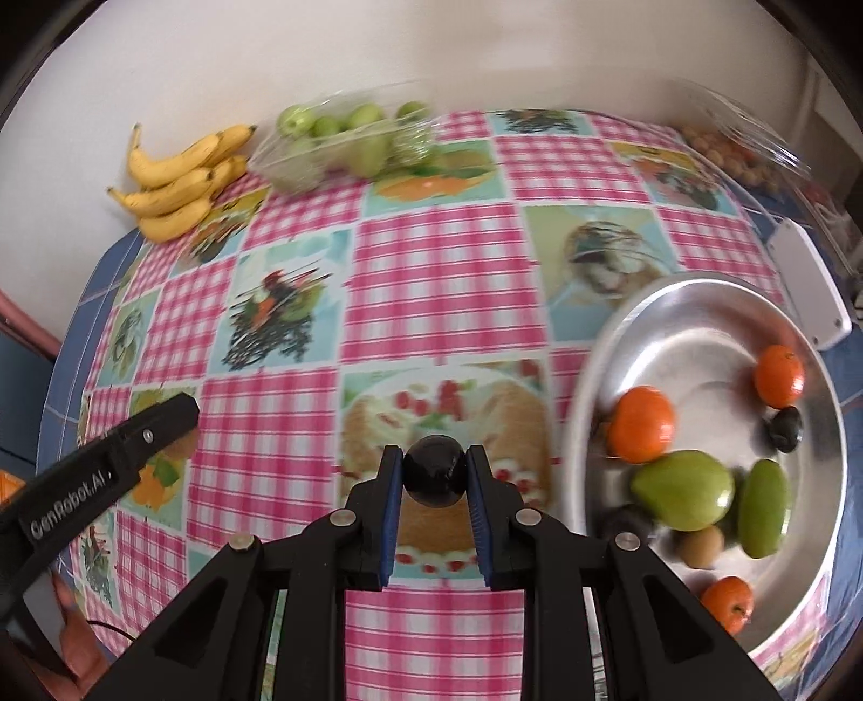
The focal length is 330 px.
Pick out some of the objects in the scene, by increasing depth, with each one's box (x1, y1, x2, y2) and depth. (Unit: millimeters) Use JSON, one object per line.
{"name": "green mango", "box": [630, 450, 734, 532], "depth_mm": 110}
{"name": "orange fruit", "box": [607, 386, 676, 464], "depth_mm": 126}
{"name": "clear plastic container", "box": [248, 81, 436, 194], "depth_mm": 223}
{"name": "green apple", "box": [396, 100, 430, 119], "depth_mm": 225}
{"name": "green apple", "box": [347, 135, 391, 179], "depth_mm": 246}
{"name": "green apple", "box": [277, 105, 316, 138], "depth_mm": 258}
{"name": "green apple", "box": [346, 103, 384, 130], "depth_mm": 274}
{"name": "green apple", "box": [311, 115, 341, 138], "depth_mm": 285}
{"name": "yellow banana", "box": [203, 125, 257, 167], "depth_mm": 289}
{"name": "yellow banana", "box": [138, 197, 211, 243], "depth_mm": 306}
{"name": "yellow banana", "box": [207, 155, 248, 199], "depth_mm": 316}

